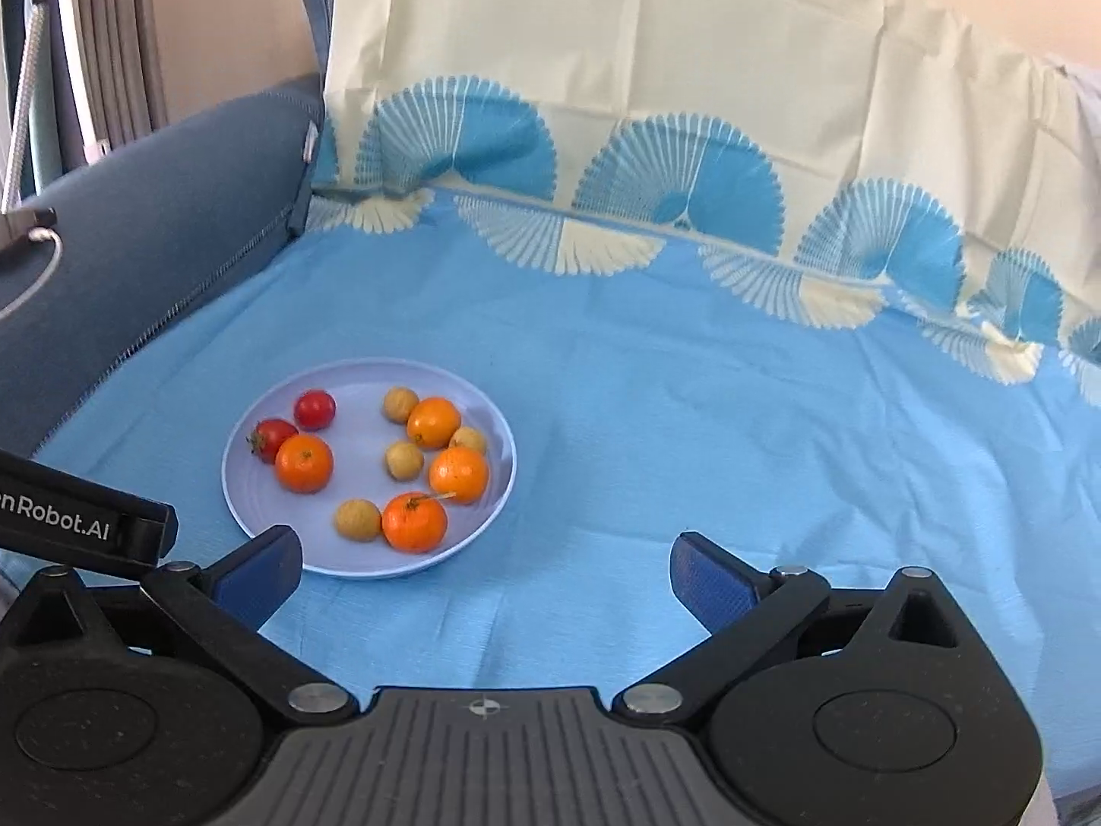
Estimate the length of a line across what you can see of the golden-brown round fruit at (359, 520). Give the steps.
True span ≈ 2.9 cm
Opposite edges: (333, 520), (381, 520)
Span in the image = 381 − 333 = 48 px
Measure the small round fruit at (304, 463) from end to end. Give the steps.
True span ≈ 3.8 cm
Opposite edges: (295, 492), (313, 436)
Span in the image = √((313 − 295)² + (492 − 436)²) = 59 px
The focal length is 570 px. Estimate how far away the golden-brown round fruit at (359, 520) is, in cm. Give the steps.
Depth = focal length × true span / span in the image = 570 × 2.9 / 48 = 34.4 cm
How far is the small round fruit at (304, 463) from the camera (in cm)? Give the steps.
Depth = focal length × true span / span in the image = 570 × 3.8 / 59 = 36.7 cm
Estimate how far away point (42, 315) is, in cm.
31.8
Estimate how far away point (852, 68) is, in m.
0.51
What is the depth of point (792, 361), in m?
0.50
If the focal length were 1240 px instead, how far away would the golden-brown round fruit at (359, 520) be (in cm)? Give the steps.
Depth = focal length × true span / span in the image = 1240 × 2.9 / 48 = 74.9 cm
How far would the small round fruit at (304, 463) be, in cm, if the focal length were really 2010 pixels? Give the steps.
Depth = focal length × true span / span in the image = 2010 × 3.8 / 59 = 129.5 cm
